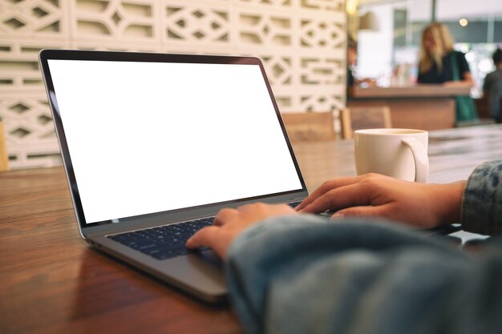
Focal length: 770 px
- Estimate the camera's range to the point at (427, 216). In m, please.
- Approximately 0.90 meters.
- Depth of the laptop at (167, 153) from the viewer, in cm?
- 99 centimeters or so.
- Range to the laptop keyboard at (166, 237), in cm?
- Approximately 86 centimeters.
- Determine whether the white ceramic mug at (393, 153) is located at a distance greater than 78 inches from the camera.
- no
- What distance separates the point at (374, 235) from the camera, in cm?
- Depth: 61 centimeters.
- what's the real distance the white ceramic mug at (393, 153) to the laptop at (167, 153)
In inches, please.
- It's about 13 inches.
